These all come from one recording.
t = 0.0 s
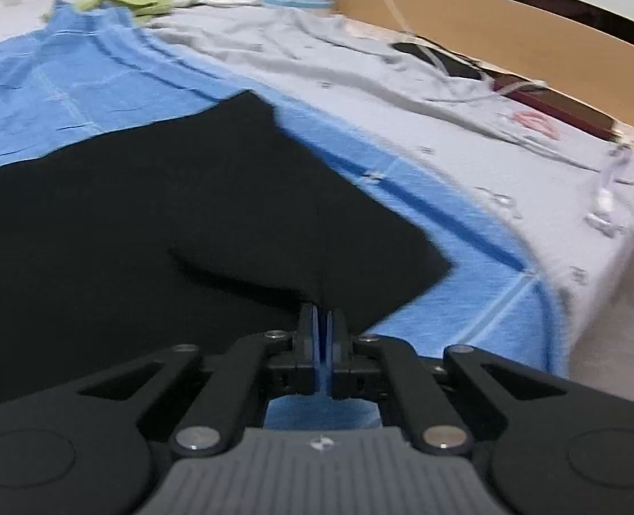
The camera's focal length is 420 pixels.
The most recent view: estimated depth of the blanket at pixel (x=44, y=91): 37 centimeters
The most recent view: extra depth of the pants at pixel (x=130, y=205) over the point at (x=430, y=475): 17 centimeters
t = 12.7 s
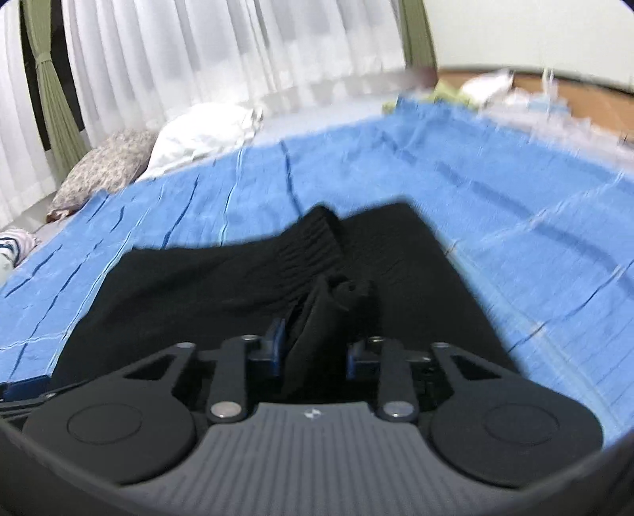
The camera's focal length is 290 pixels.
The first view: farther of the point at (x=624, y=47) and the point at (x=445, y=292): The point at (x=624, y=47)
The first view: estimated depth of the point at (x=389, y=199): 24 centimeters
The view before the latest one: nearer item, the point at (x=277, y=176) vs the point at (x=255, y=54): The point at (x=277, y=176)
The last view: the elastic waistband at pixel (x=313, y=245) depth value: 22 centimeters
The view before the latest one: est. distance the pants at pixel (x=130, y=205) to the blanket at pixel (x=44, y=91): 28 centimeters
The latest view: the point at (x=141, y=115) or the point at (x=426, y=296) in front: The point at (x=426, y=296)
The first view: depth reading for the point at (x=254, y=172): 25 centimeters
